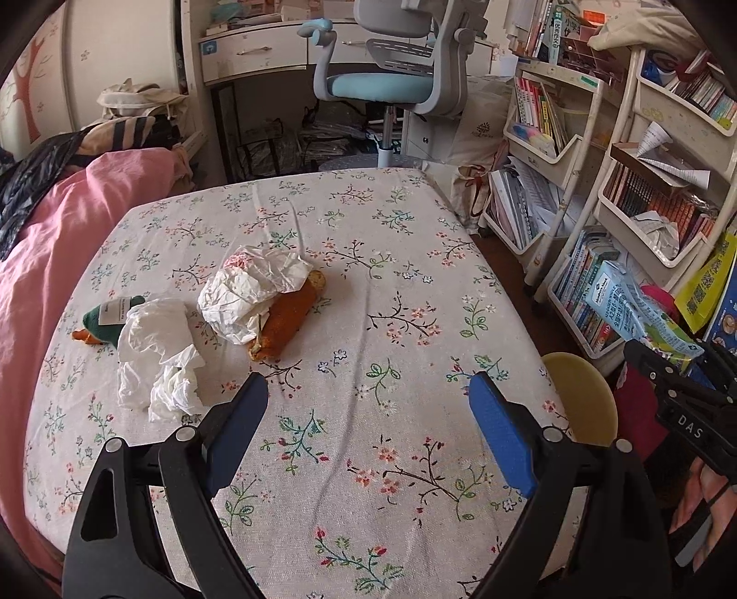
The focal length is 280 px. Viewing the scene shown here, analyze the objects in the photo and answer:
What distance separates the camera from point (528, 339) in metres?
0.204

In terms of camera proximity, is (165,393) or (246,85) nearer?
(165,393)

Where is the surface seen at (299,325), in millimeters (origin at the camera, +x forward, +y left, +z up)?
(212, 51, -19)

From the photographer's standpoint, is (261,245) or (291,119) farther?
(291,119)

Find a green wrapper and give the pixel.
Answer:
(108, 318)

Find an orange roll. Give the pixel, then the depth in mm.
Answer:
(283, 323), 200 mm

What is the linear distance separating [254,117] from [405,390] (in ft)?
5.600

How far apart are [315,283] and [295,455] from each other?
0.132 metres

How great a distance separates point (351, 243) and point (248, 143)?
4.150 ft

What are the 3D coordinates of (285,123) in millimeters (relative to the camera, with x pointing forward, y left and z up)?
(1325, 452, 984)

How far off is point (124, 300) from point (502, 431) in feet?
0.922

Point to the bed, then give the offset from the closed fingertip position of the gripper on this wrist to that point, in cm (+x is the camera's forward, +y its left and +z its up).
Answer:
(350,258), offset (13.9, 1.5, 7.4)

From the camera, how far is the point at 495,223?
34.43 inches

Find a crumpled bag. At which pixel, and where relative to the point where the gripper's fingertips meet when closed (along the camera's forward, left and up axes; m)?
[249,295], offset (0.058, 0.082, 0.038)

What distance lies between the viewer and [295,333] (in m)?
0.211

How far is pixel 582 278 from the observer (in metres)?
0.607

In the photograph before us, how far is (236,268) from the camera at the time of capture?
204 mm

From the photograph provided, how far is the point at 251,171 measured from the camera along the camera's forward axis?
1.230 metres

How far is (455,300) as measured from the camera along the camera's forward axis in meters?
0.234

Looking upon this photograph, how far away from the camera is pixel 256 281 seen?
192 mm

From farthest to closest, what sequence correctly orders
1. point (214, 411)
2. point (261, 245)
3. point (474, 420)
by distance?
point (261, 245) > point (474, 420) > point (214, 411)
